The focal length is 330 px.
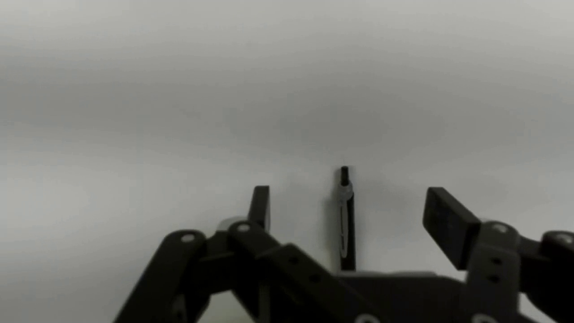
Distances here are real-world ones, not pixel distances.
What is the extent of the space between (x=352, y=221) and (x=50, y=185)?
0.668 feet

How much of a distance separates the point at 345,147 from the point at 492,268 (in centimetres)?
12.4

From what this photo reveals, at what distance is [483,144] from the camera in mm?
202

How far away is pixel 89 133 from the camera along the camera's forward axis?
0.210m

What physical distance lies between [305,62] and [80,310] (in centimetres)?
24.7

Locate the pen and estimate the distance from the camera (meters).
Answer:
(350, 237), 0.220 meters

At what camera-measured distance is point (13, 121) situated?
0.210 m

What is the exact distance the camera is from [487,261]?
0.305 ft

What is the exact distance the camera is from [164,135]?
0.685 ft

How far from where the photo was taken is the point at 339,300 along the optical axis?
0.248ft

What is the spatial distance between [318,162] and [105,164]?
0.139 metres

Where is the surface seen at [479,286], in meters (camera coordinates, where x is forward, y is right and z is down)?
(0.081, 0.047, 0.031)

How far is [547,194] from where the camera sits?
210mm

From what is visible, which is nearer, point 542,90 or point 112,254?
point 542,90

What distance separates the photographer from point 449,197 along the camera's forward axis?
0.146 meters

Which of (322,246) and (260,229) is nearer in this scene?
(260,229)

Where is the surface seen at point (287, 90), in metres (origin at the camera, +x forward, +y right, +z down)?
(0.197, -0.001, -0.044)

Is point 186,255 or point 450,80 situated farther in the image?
point 450,80
